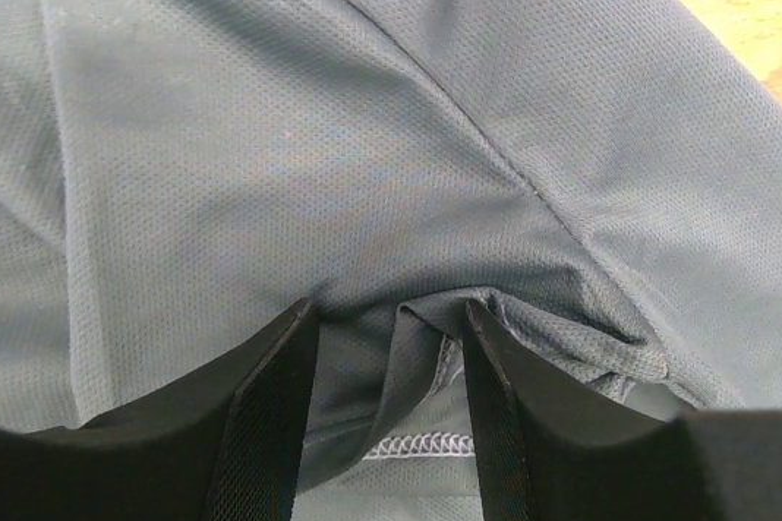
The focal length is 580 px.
[INFO] gripper advance to level with the grey cloth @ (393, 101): 1.3 in.
